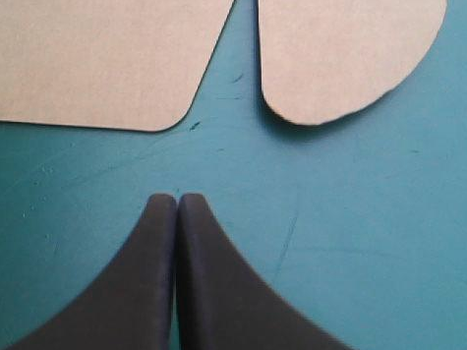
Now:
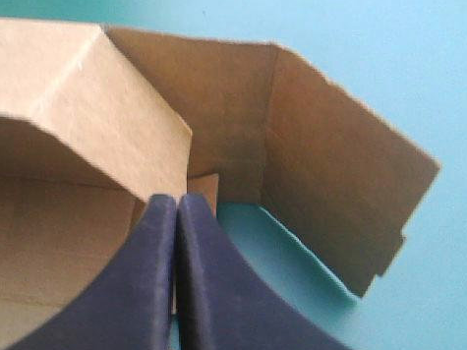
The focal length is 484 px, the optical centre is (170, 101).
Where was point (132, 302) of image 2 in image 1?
on the gripper
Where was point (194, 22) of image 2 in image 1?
out of view
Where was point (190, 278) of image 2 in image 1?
on the gripper
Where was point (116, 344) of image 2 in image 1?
on the gripper
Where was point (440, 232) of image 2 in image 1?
out of view
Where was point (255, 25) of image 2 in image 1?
out of view
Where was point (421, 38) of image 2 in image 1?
out of view
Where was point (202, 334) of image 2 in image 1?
on the gripper
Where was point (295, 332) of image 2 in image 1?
on the gripper
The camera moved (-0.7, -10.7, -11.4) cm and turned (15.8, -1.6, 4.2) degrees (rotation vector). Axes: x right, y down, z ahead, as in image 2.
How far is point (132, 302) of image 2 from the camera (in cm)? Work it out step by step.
Same point in image 1: it moves with the camera, so can't triangulate
Estimated depth ≈ 7.3 cm
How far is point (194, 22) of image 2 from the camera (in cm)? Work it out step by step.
Same point in image 1: out of view, so can't triangulate
Estimated depth ≈ 51.1 cm
